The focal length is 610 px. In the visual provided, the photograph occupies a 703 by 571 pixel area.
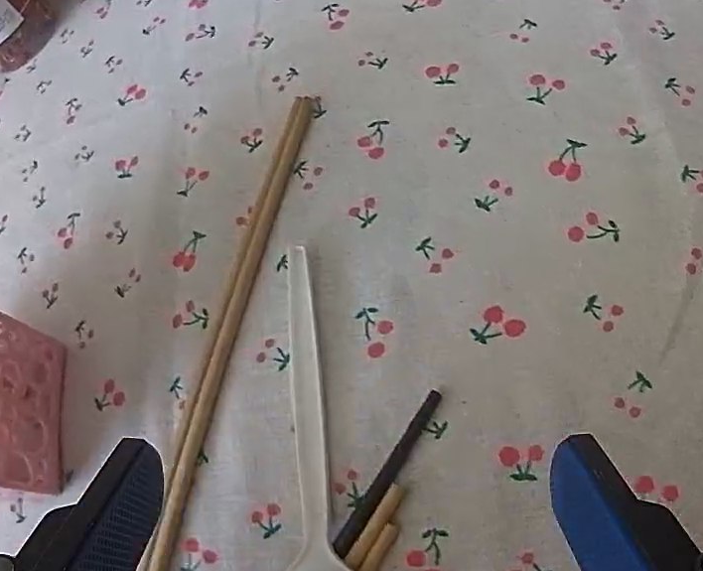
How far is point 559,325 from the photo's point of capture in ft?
0.613

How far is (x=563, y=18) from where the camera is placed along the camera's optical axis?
229 mm

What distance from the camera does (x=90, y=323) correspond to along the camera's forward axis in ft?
0.802

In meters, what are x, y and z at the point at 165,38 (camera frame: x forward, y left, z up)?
(0.296, 0.099, 0.131)

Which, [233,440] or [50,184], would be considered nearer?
[233,440]

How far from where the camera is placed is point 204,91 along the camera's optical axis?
27.2 cm

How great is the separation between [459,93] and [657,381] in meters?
0.132

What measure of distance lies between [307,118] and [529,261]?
0.361ft

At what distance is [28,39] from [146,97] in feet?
0.407

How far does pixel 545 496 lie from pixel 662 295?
0.242 feet

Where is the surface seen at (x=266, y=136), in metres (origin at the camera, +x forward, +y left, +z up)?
(0.252, 0.036, 0.063)

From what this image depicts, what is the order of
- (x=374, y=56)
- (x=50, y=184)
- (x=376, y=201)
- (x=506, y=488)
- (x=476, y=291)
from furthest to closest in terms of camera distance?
(x=50, y=184), (x=374, y=56), (x=376, y=201), (x=476, y=291), (x=506, y=488)

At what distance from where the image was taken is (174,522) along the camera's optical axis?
0.199 meters

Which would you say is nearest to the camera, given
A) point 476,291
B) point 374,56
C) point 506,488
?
point 506,488

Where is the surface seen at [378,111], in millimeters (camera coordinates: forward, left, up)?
(239, -11, 70)

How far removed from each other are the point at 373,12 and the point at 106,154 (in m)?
0.144

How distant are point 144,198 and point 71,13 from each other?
178mm

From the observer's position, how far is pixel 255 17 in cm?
28.0

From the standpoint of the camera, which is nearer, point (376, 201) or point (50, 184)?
point (376, 201)

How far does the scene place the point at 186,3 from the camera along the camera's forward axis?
302mm

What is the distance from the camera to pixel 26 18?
31.4 centimetres

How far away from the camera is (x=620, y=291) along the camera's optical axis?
18.4 cm

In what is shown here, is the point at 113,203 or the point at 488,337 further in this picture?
the point at 113,203
